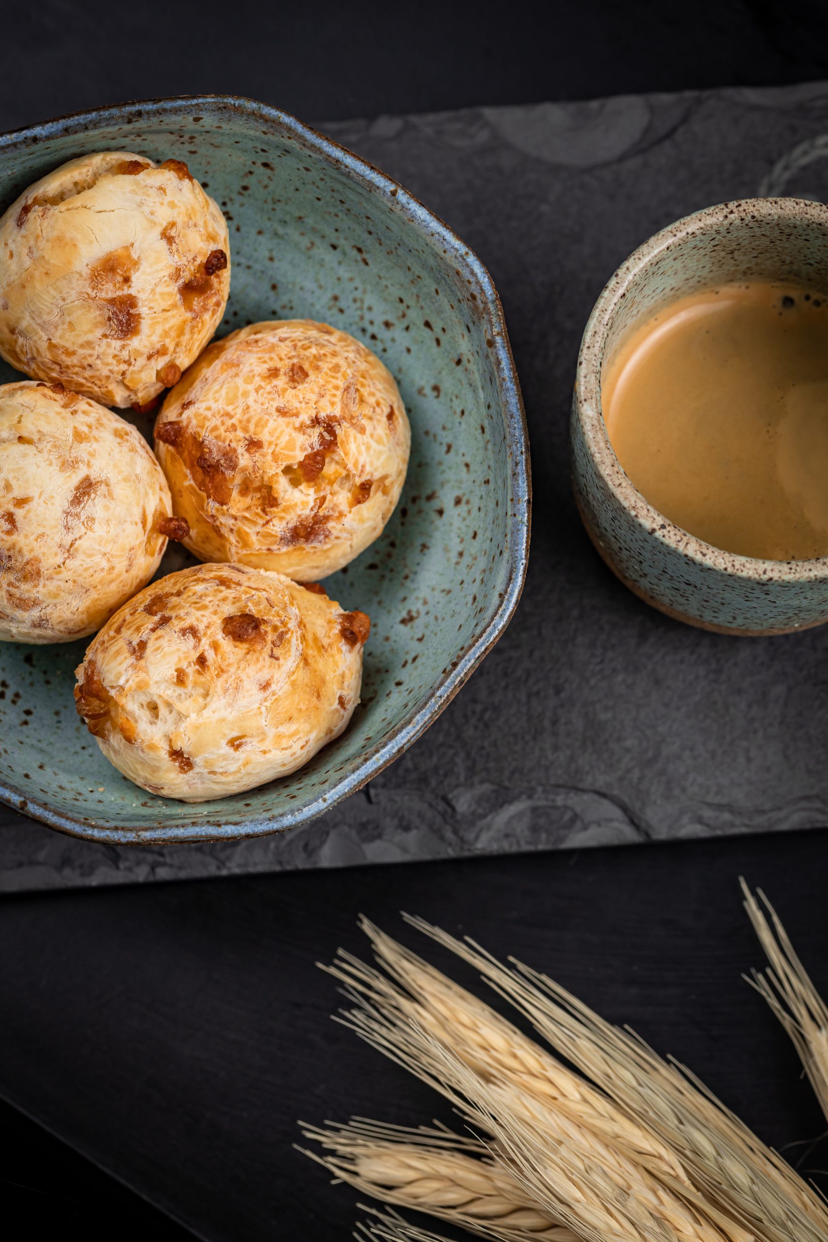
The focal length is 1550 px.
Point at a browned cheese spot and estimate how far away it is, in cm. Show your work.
Pixel: (100, 706)
Endpoints: (83, 663), (130, 743)
Apparent size = sqrt((130 - 83)**2 + (743 - 663)**2) = 93 px
Real size ~ 1.9 cm
Distance from the camera = focal length * real size / apparent size = 1550 * 1.9 / 93 = 31.7 cm
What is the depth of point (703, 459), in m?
0.349
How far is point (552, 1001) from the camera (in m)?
0.381
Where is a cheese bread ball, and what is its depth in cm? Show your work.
Pixel: (221, 679)
Endpoints: (80, 714), (363, 642)
Apparent size = sqrt((363 - 80)**2 + (714 - 642)**2) = 292 px
Real size ~ 5.9 cm
Distance from the camera = focal length * real size / apparent size = 1550 * 5.9 / 292 = 31.3 cm
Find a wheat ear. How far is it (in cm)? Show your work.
Pixel: (479, 1042)
Endpoints: (338, 958), (688, 1181)
Apparent size = sqrt((688 - 338)**2 + (1181 - 958)**2) = 415 px
Real size ~ 9.8 cm
Distance from the camera = focal length * real size / apparent size = 1550 * 9.8 / 415 = 36.6 cm
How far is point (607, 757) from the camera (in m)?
0.379
